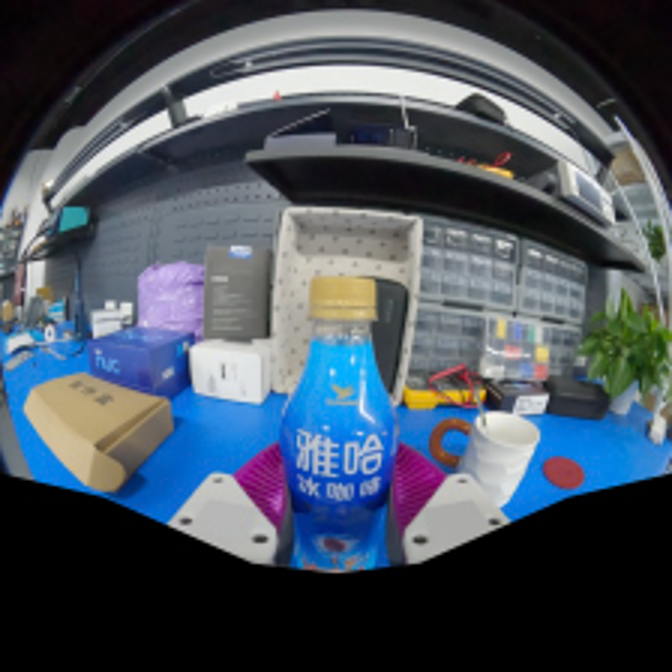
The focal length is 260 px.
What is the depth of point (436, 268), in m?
0.512
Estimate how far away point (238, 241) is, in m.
0.708
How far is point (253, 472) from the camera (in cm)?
9.9
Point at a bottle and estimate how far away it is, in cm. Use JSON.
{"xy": [340, 430], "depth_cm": 9.2}
